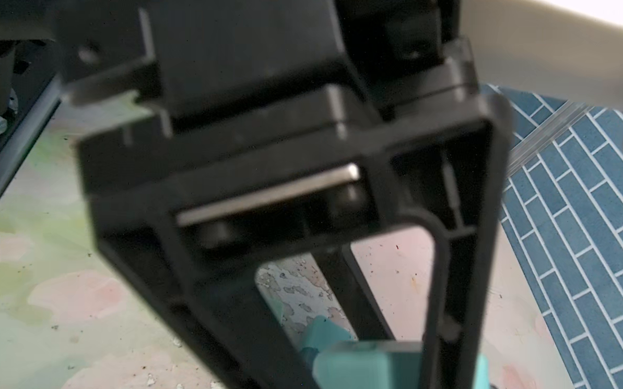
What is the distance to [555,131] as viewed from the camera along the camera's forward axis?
677mm

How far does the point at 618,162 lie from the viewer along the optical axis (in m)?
0.555

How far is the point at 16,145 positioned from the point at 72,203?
5.4 cm

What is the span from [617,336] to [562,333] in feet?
0.305

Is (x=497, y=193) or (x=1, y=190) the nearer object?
(x=497, y=193)

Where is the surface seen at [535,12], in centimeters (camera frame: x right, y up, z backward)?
(4.8, 3.7, -6.7)

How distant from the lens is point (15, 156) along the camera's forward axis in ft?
0.990

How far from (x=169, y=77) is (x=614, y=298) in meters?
0.723

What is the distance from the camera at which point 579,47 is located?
0.225 feet

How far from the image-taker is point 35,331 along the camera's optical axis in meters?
0.244

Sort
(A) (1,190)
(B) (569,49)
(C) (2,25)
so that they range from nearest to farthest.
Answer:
(B) (569,49), (C) (2,25), (A) (1,190)

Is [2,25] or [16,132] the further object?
[16,132]

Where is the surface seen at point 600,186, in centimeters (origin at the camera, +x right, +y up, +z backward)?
(55.4, 1.5, -57.3)

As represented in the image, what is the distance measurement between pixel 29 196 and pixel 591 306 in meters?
0.748

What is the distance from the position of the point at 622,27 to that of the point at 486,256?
5.7 centimetres

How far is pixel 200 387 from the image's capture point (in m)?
0.261

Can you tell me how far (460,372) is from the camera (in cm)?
5.4

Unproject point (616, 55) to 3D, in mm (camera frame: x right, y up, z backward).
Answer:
(68, 30, -66)

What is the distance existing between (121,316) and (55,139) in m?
0.144

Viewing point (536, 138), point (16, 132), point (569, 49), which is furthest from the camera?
point (536, 138)

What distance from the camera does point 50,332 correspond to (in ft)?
0.808

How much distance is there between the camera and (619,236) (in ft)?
1.711

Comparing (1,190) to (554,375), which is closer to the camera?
(1,190)
